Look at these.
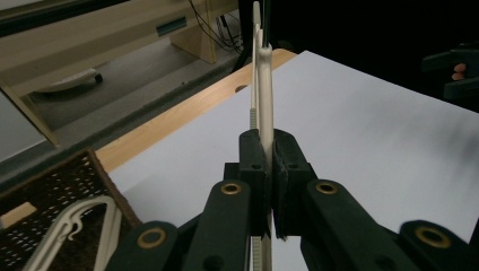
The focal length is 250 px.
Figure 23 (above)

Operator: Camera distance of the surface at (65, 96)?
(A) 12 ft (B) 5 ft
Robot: B
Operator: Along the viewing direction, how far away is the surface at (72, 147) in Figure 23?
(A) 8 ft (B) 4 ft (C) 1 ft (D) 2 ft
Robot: B
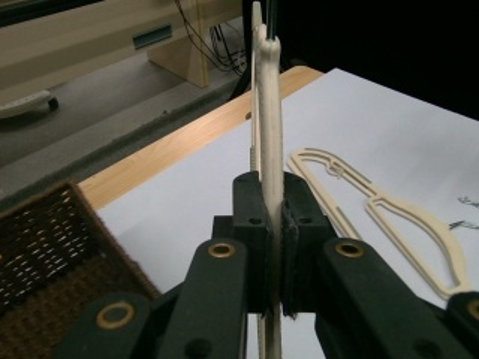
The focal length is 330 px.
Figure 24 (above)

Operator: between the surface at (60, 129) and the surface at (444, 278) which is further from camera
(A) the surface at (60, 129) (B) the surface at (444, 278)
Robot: A
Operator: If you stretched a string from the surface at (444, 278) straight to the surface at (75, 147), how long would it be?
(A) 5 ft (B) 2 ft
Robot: A
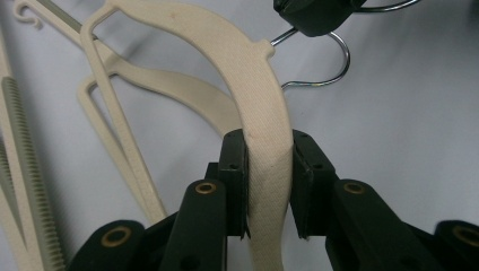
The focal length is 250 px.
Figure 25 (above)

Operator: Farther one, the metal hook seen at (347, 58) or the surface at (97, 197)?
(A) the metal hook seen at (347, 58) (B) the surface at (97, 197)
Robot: A
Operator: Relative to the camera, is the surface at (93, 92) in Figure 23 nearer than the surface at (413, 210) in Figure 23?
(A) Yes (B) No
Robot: B
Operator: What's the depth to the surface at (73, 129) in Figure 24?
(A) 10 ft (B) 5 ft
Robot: B
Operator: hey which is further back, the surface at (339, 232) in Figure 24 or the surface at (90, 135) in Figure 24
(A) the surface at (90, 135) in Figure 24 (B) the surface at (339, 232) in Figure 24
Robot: A
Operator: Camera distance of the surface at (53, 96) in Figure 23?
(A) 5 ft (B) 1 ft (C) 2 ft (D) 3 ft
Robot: A
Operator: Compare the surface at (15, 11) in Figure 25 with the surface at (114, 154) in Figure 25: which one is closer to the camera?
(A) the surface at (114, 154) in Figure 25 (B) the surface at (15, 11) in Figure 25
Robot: A
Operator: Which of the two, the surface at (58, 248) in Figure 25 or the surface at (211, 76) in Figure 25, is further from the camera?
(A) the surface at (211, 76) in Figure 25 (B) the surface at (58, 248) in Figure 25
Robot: A
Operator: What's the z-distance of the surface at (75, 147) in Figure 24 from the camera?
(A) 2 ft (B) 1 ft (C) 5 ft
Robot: C
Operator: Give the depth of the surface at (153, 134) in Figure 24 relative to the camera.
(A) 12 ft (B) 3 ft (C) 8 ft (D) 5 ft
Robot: D
